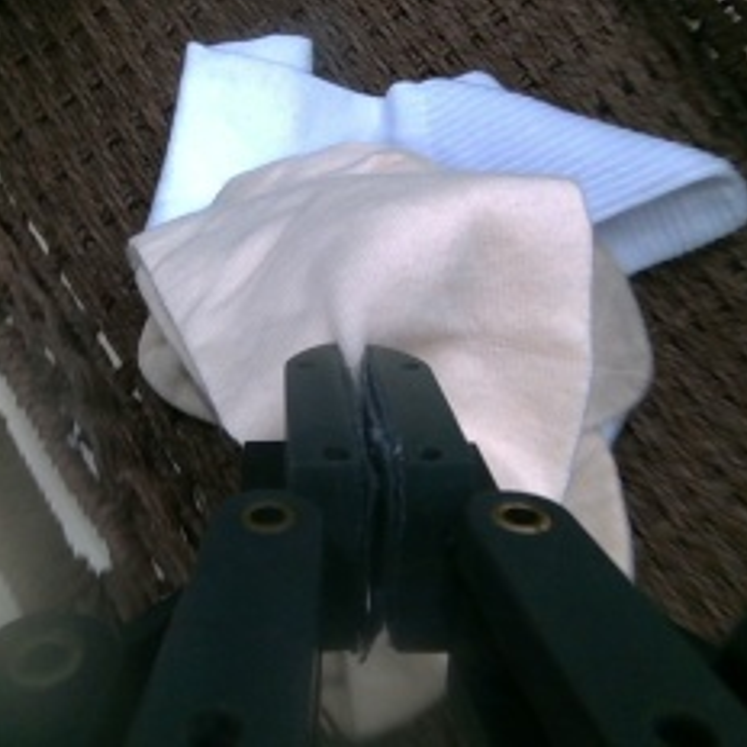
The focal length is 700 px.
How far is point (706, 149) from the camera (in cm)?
24.1
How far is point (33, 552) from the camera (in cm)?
15.8
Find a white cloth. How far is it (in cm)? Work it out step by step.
Position in the image: (262, 111)
Edge pixels: (175, 125), (742, 182)
Span in the image = √((742 - 175)² + (182 - 125)²) = 570 px
Real span ≈ 18.7 cm
Depth = focal length · real span / span in the image = 700 · 18.7 / 570 = 23.0 cm
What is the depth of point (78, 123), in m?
0.27
